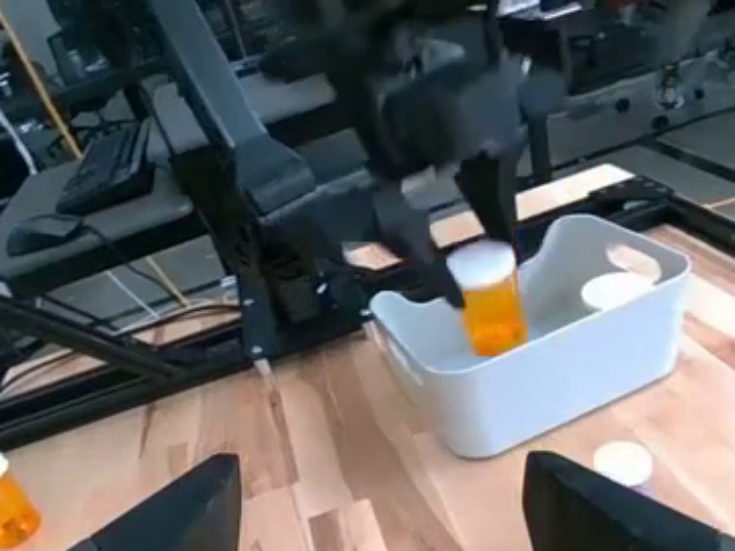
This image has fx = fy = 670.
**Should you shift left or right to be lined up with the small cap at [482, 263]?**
right

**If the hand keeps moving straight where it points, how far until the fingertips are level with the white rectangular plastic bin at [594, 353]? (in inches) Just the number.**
11.9

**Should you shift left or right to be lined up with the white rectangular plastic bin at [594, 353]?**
right

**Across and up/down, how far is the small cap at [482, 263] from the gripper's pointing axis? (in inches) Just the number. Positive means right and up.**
(3.4, -1.2)

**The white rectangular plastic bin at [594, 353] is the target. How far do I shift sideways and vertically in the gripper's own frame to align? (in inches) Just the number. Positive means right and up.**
(6.2, -3.3)

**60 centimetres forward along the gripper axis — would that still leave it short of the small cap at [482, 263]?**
No

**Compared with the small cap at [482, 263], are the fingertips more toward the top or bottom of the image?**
Bottom

